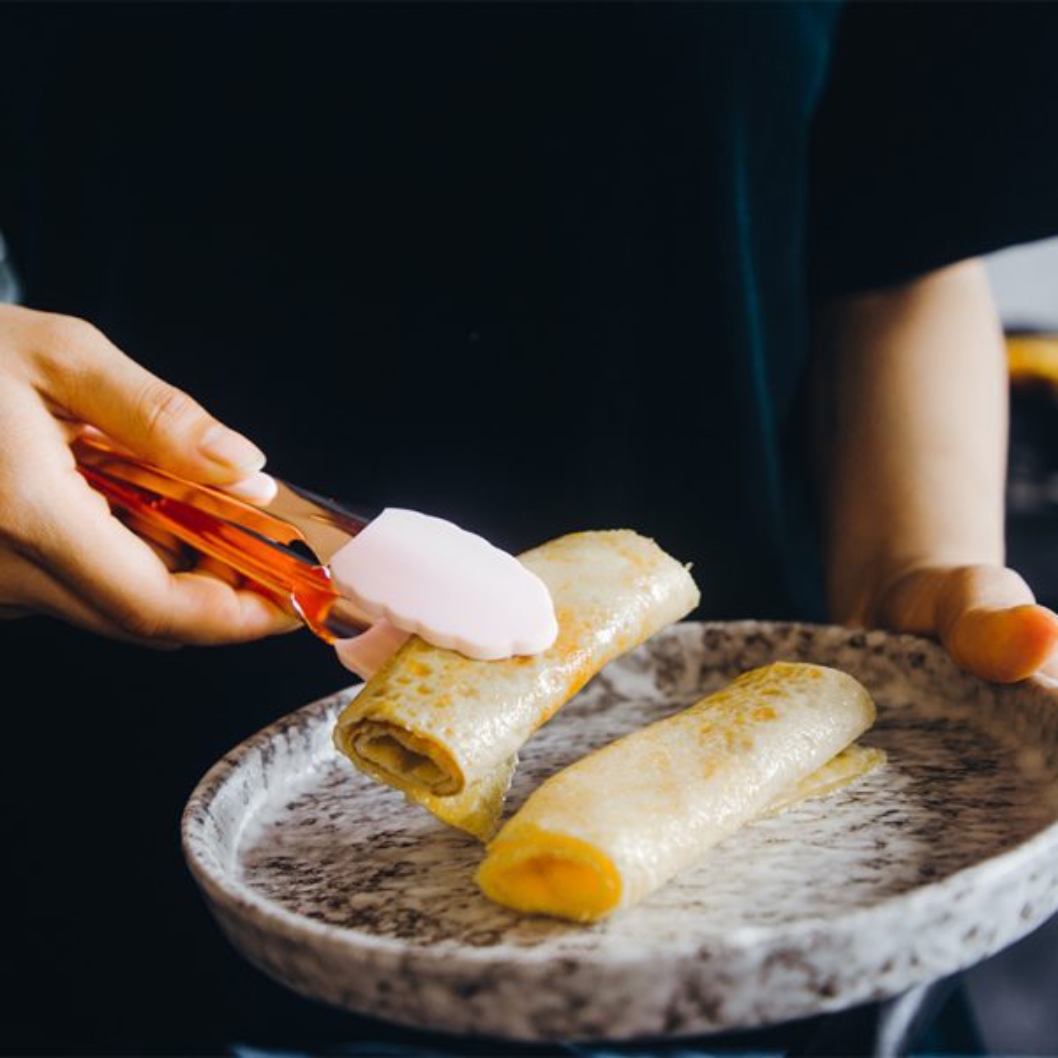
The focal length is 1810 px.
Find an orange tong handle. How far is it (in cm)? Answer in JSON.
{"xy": [226, 545], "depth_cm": 48.4}
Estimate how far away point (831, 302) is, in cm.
66.0
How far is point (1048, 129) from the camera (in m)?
0.609
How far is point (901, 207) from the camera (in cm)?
62.5
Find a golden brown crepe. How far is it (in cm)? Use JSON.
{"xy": [676, 790], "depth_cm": 43.6}
